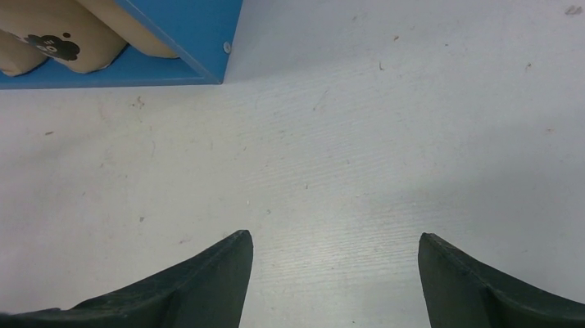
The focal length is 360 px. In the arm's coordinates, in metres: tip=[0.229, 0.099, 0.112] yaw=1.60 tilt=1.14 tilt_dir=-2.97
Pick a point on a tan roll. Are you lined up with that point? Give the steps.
Tan roll: at (53, 24)
Going straight down, the gripper lands at: (383, 258)
Offset right in the image ≈ -0.281 m
Offset up in the image ≈ 0.211 m
Image right, in the arm's axes = (cos(yaw), sin(yaw)) = (cos(1.60), sin(1.60)) = (-0.029, 1.000)
Image up, in the arm's axes = (-sin(yaw), cos(yaw)) = (-1.000, -0.029)
Move = offset right × image right + offset up × image up = -0.281 × (-0.029, 1.000) + 0.211 × (-1.000, -0.029) = (-0.203, -0.287) m
New position = tip + move = (0.229, 0.099) + (-0.203, -0.287) = (0.026, -0.188) m
Length of the move = √((-0.203)² + (-0.287)²) = 0.352 m
Lined up (within 0.02 m)? 0.352 ≥ 0.02, so no
